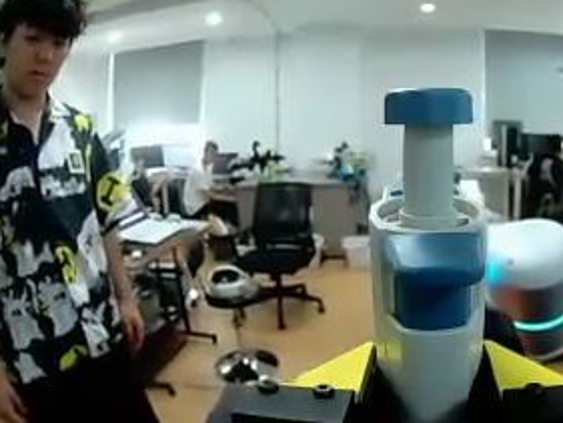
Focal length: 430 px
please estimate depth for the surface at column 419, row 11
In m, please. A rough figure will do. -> 4.09
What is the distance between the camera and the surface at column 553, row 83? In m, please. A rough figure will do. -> 4.51
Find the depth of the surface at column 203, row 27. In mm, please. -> 4741
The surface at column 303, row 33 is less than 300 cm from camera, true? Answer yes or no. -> No
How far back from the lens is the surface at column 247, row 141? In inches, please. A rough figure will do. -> 217
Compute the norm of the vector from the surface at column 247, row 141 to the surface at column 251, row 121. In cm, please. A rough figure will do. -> 26
